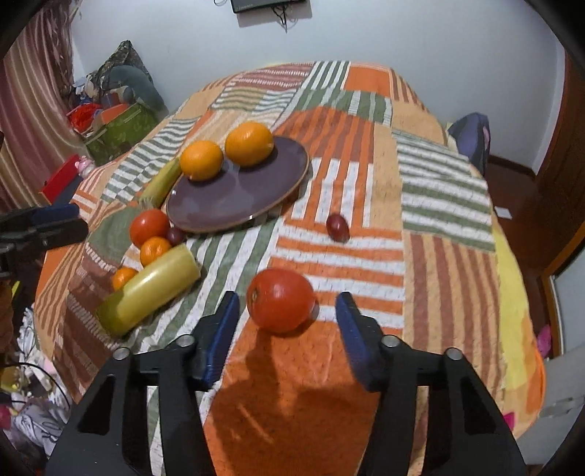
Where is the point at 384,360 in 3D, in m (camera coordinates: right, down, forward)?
(0.036, 0.043, 0.069)

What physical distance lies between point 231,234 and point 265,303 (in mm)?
102

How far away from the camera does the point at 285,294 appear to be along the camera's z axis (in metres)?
0.136

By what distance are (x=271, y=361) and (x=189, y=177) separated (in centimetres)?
25.8

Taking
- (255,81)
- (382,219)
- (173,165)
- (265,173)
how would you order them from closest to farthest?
(382,219)
(265,173)
(173,165)
(255,81)

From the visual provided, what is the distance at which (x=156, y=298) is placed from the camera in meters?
0.165

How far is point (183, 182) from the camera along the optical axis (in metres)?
0.301

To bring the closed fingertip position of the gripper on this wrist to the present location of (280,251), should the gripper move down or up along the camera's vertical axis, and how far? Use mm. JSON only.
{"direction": "up", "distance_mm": 29}

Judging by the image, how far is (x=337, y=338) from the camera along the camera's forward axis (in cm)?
14.5

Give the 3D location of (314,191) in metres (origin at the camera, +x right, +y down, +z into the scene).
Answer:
(0.030, -0.056, 0.239)

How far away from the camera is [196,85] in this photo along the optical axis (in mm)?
1158

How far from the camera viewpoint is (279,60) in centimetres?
99.7

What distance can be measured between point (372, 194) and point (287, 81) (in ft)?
1.512

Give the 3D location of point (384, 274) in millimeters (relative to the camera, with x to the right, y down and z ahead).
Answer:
(80, 25, 170)

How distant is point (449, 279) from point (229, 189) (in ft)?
0.864

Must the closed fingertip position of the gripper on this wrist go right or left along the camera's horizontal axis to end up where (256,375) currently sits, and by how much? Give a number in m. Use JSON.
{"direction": "left", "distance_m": 0.021}

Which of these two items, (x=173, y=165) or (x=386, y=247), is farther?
(x=173, y=165)

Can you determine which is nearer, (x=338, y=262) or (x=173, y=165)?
(x=338, y=262)

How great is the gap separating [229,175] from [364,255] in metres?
0.210

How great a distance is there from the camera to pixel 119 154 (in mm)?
1135

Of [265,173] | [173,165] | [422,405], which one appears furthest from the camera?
[173,165]

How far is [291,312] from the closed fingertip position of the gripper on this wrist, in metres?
0.009

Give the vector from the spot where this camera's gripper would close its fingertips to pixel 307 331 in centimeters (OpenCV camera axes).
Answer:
(1.4, 2.6, 2.2)

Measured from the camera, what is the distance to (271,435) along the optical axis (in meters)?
0.105

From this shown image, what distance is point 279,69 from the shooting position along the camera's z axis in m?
0.510

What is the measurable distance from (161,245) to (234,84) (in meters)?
0.509

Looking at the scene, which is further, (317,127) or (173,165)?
(317,127)
